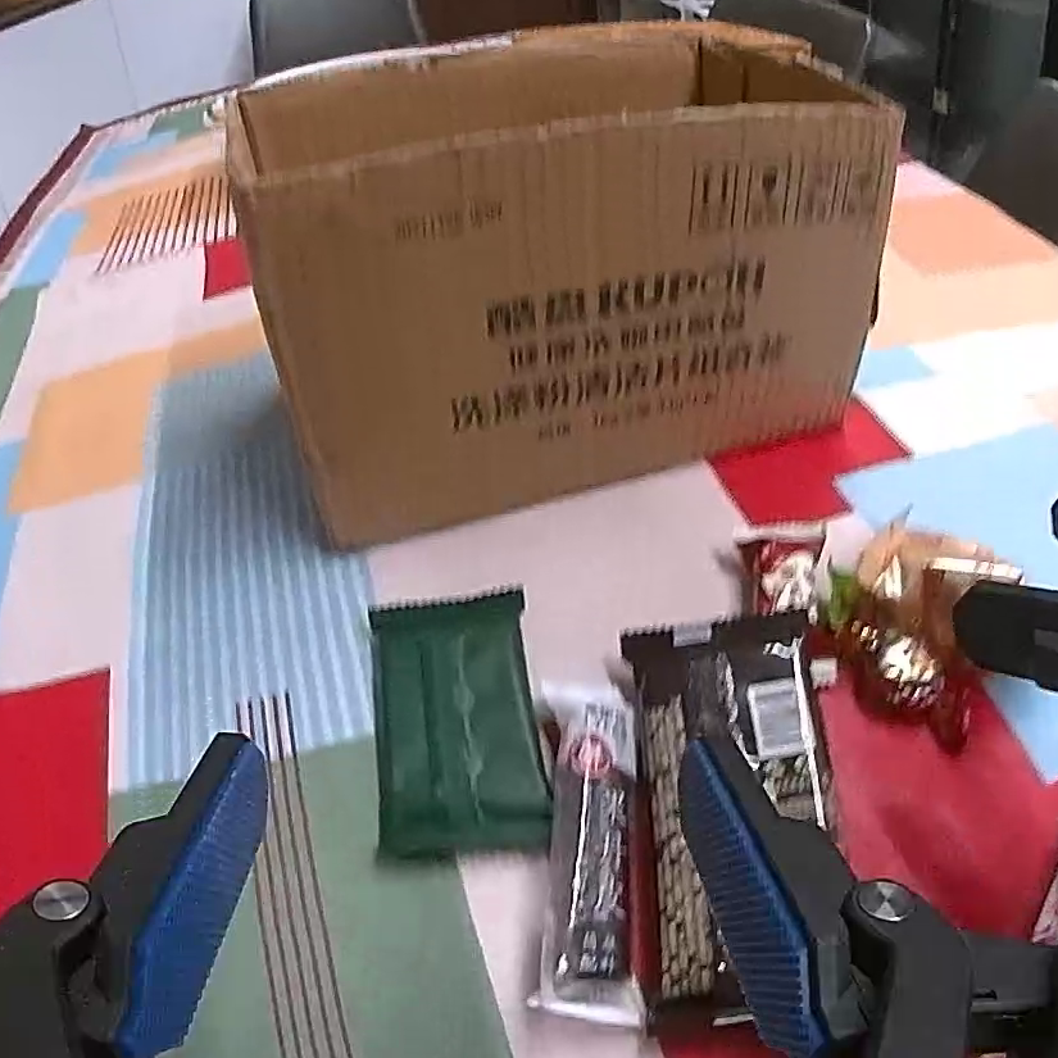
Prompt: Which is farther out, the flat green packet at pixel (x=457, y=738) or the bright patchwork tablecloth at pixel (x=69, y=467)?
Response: The bright patchwork tablecloth

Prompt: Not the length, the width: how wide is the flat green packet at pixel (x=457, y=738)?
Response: Roughly 5.0 cm

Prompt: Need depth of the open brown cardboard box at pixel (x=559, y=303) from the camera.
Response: Roughly 24.7 cm

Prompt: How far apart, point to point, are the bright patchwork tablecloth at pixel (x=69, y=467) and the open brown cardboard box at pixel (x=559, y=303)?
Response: Roughly 26.9 cm

